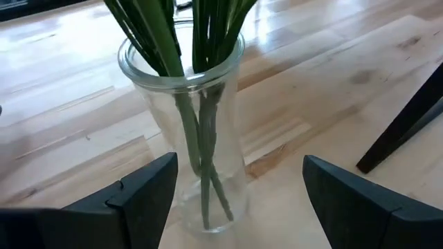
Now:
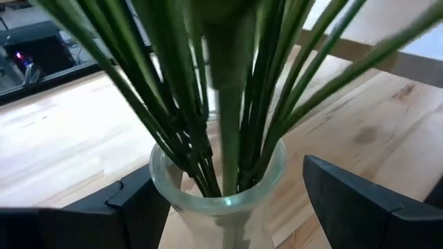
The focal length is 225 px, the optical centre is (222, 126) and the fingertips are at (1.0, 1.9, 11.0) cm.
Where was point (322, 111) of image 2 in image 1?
[324, 53]
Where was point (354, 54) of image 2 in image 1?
out of view
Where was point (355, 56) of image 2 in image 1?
out of view
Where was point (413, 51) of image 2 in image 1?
out of view
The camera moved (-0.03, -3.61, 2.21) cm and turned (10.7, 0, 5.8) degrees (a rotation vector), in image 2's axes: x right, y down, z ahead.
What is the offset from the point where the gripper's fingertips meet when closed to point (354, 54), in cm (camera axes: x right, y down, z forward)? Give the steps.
Match in image 1: out of view, so can't triangulate
Depth by eye ~ 12.6 cm
Right of the camera = (x - centre x) * depth / focal length = (354 - 222) * 12.6 / 225 = 7.4 cm
Down from the camera = (y - centre y) * depth / focal length = (54 - 126) * 12.6 / 225 = -4.0 cm
Offset = (right, down, depth) - fingertips = (7.4, -4.0, 12.6) - (1.0, 1.9, 11.0) = (6.4, -5.9, 1.6) cm
Between the fingers? no
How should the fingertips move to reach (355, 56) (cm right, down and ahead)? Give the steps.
Match in image 1: out of view, so can't triangulate
Depth by eye ~ 12.6 cm
Right of the camera = (x - centre x) * depth / focal length = (355 - 222) * 12.6 / 225 = 7.4 cm
Down from the camera = (y - centre y) * depth / focal length = (56 - 126) * 12.6 / 225 = -3.9 cm
Offset = (right, down, depth) - fingertips = (7.4, -3.9, 12.6) - (1.0, 1.9, 11.0) = (6.4, -5.8, 1.6) cm
Between the fingers? no
